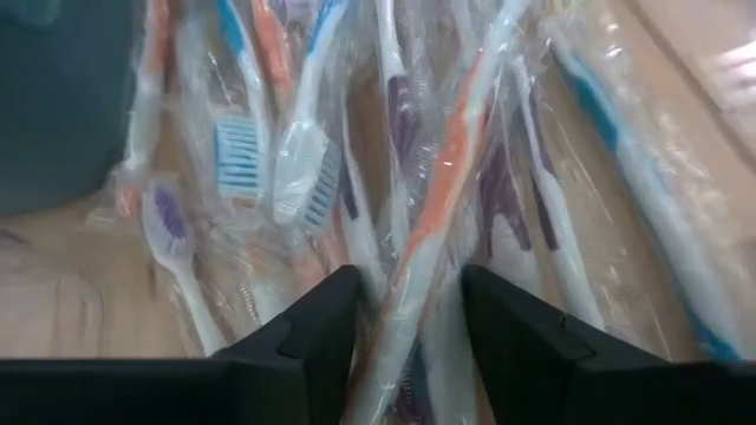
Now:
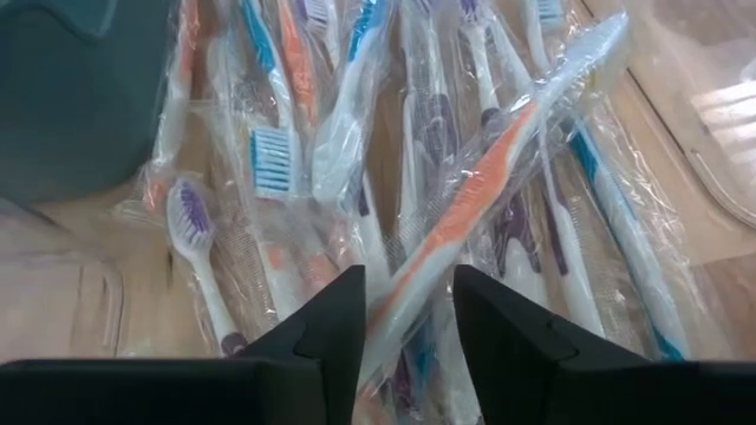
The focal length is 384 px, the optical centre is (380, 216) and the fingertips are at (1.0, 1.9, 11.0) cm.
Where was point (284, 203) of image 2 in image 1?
[254, 201]
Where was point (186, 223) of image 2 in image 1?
[161, 230]
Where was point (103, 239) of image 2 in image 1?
[77, 252]
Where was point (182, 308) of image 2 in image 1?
[166, 325]
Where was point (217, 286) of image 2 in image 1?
[203, 297]
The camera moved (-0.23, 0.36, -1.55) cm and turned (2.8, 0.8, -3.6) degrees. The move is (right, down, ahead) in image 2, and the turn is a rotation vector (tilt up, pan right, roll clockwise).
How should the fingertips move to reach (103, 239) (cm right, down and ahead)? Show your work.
Match in image 1: (77, 252)
Lens distortion: small
Without the rotation = (77, 252) rotated by (-2.8, -0.8, 3.6) degrees = (64, 252)
Disparity in x = 64 − 103 = -39 px
Pixels from centre = 64 − 380 = -316 px
Depth = (focal length × move right − pixels from centre × move ahead) ÷ disparity = (384 × (-0.23) − (-316) × (-1.55)) ÷ (-39) = (-88.32 − 489.8) ÷ (-39) = -578.12 ÷ (-39) = 14.8 cm
Right of the camera = (x − centre x) × depth ÷ focal length = (103 − 380) × 14.8 ÷ 384 = -10.7 cm
Down from the camera = (y − centre y) × depth ÷ focal length = (239 − 216) × 14.8 ÷ 384 = 0.9 cm
From the fingertips = (right, down, depth) − fingertips = (-10.7, 0.9, 14.8) − (1.0, 1.9, 11.0) = (-11.7, -1.0, 3.8) cm
Would the fingertips close on that exact spot? no
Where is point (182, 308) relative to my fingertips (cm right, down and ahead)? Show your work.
Match in image 1: (166, 325)
Lens distortion: small
Without the rotation = (166, 325) rotated by (-2.8, -0.8, 3.6) degrees = (149, 332)
Disparity in x = 149 − 182 = -33 px
Pixels from centre = 149 − 380 = -231 px
Depth = (focal length × move right − pixels from centre × move ahead) ÷ disparity = (384 × (-0.23) − (-231) × (-1.55)) ÷ (-33) = (-88.32 − 358.05) ÷ (-33) = -446.37 ÷ (-33) = 13.5 cm
Right of the camera = (x − centre x) × depth ÷ focal length = (182 − 380) × 13.5 ÷ 384 = -7.0 cm
Down from the camera = (y − centre y) × depth ÷ focal length = (308 − 216) × 13.5 ÷ 384 = 3.2 cm
From the fingertips = (right, down, depth) − fingertips = (-7.0, 3.2, 13.5) − (1.0, 1.9, 11.0) = (-8.0, 1.3, 2.5) cm
Would the fingertips close on that exact spot? no
